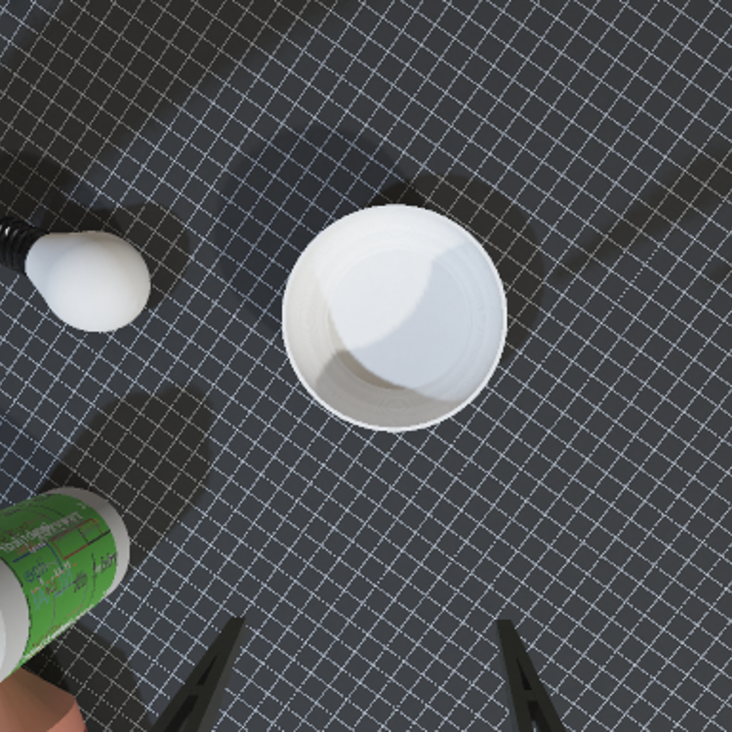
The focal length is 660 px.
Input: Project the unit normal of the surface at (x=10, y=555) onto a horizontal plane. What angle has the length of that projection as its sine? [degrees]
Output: 90
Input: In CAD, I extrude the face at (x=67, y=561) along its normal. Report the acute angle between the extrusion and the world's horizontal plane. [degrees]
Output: 0
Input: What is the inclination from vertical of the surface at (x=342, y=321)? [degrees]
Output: 90
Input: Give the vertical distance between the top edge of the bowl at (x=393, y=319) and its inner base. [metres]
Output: 0.031
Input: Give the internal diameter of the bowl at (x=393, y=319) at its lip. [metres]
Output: 0.105
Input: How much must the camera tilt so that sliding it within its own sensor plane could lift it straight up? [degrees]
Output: 83
